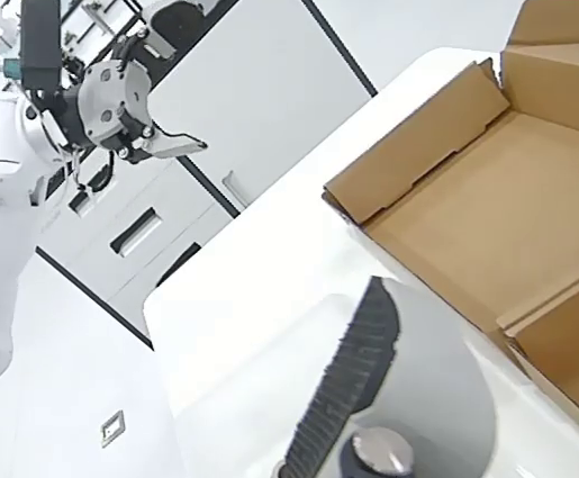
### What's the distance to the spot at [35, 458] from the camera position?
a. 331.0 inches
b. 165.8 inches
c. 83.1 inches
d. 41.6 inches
c

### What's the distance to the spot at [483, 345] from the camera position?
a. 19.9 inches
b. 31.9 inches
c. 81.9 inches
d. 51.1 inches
a

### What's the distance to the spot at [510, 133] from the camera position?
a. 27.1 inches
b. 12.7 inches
a

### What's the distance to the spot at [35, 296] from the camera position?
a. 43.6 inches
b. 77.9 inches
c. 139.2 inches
c

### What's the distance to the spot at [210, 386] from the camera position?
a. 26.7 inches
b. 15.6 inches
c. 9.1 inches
a

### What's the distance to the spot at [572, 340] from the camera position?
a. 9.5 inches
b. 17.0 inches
b

